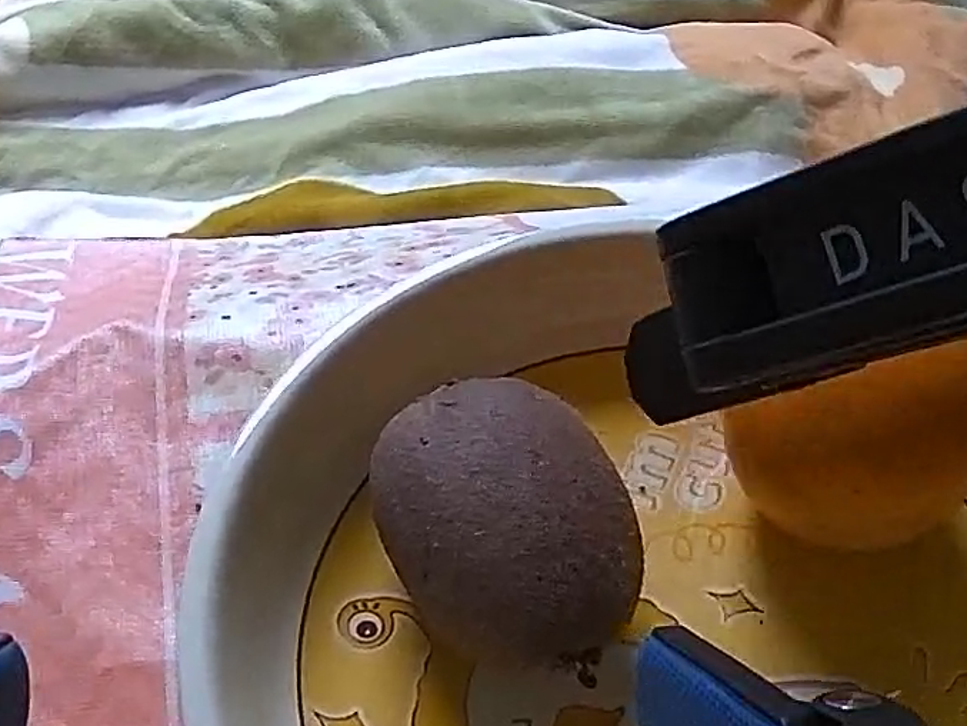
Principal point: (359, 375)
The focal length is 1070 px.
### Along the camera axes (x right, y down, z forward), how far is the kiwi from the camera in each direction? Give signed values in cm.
(3.2, 2.3, 19.1)

